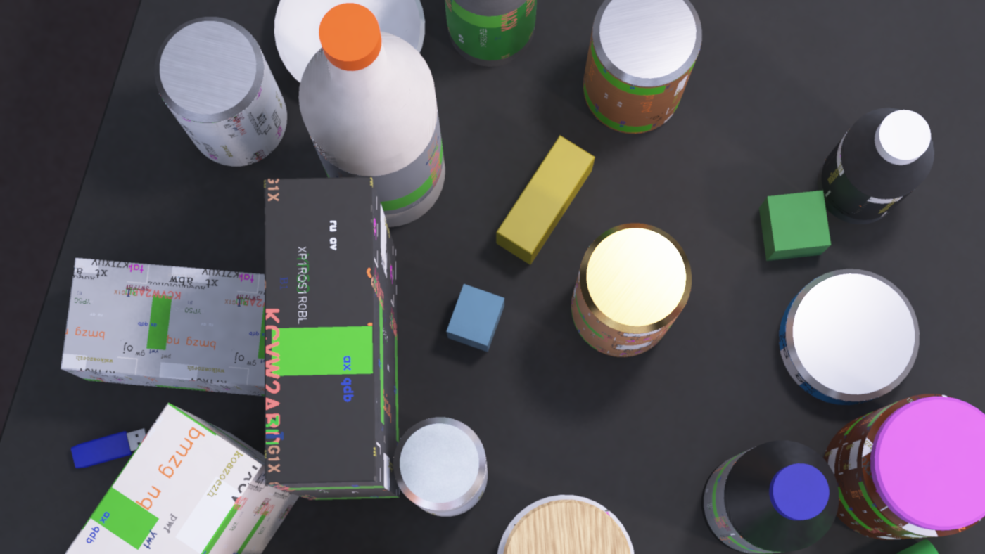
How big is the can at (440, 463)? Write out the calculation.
Actual size ≈ 5.5 cm
Edges: (440, 417), (440, 515)
Apparent size = 515 − 417 = 98 px
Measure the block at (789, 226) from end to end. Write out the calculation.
Actual size ≈ 4.2 cm
Edges: (762, 230), (826, 221)
Apparent size = √((826 − 762)² + (230 − 221)²) = 65 px
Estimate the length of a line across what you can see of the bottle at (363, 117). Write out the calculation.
Actual size ≈ 7.3 cm
Edges: (311, 140), (433, 88)
Apparent size = √((433 − 311)² + (140 − 88)²) = 133 px
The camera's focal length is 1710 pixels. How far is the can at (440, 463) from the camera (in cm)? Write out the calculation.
Distance from the camera = focal length × actual size ÷ apparent size = 1710 × 5.5 ÷ 98 = 96.0 cm
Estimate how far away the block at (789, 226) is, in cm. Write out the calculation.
Distance from the camera = focal length × actual size ÷ apparent size = 1710 × 4.2 ÷ 65 = 110.5 cm
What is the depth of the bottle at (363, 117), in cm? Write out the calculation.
Distance from the camera = focal length × actual size ÷ apparent size = 1710 × 7.3 ÷ 133 = 93.9 cm
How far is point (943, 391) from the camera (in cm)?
111.0
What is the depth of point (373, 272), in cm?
91.2
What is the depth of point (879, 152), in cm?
101.4
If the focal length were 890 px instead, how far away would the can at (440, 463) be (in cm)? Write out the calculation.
Distance from the camera = focal length × actual size ÷ apparent size = 890 × 5.5 ÷ 98 = 49.9 cm
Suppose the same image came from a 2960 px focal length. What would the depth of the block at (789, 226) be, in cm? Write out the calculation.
Distance from the camera = focal length × actual size ÷ apparent size = 2960 × 4.2 ÷ 65 = 191.3 cm
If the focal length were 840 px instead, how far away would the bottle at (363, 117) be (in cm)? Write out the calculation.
Distance from the camera = focal length × actual size ÷ apparent size = 840 × 7.3 ÷ 133 = 46.1 cm
